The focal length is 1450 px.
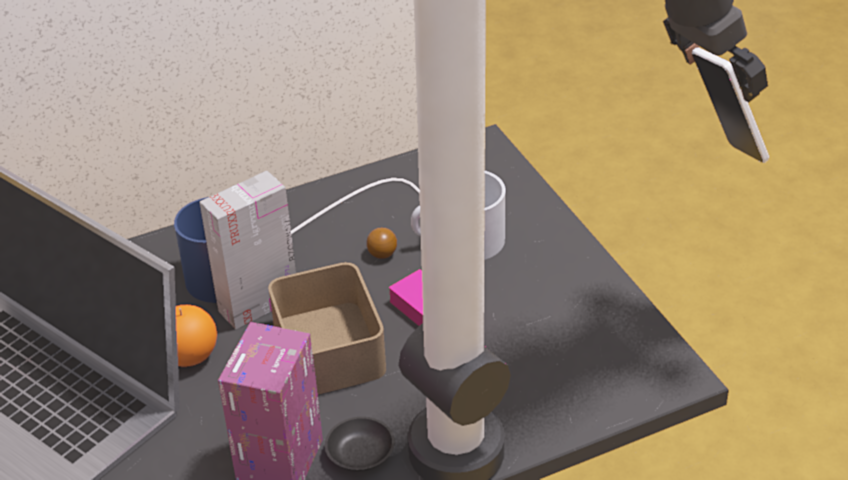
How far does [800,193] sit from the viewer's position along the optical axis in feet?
10.473

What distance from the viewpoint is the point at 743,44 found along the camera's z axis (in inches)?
143.45

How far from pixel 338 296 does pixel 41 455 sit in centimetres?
40.5

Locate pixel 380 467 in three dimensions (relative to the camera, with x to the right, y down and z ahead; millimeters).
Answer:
(-48, 253, 1613)

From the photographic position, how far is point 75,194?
6.980 feet

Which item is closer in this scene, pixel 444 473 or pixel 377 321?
pixel 444 473

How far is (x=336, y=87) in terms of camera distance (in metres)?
2.219

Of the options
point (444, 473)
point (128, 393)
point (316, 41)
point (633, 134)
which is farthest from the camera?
point (633, 134)

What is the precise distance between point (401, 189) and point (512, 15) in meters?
1.888

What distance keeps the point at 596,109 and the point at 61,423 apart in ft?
6.696

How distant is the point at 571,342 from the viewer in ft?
5.746

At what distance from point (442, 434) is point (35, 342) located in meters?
0.538

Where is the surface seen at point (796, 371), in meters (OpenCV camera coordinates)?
(0.715, 0.252, 2.787)

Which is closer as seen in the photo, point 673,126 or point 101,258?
point 101,258

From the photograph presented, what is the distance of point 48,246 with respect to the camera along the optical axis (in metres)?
1.703

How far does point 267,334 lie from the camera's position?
1.536 meters

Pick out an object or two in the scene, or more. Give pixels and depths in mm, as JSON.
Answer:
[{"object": "box", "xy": [248, 245], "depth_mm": 1724}, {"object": "bowl", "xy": [359, 443], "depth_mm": 1636}]

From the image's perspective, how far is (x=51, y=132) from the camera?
6.718ft
